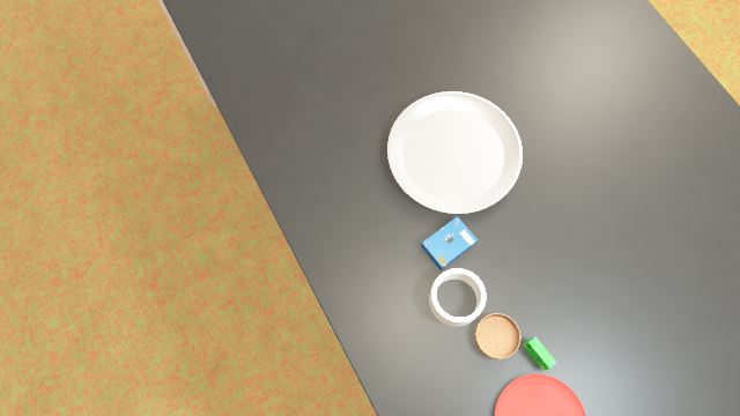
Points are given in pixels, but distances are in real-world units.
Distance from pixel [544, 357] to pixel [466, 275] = 7.2 inches
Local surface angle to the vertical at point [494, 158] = 90°
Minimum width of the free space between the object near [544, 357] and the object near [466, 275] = 3.6 inches
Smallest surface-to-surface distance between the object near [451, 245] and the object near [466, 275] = 0.5 inches
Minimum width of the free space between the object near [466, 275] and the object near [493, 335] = 0.4 inches
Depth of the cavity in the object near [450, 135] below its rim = 0.7 inches
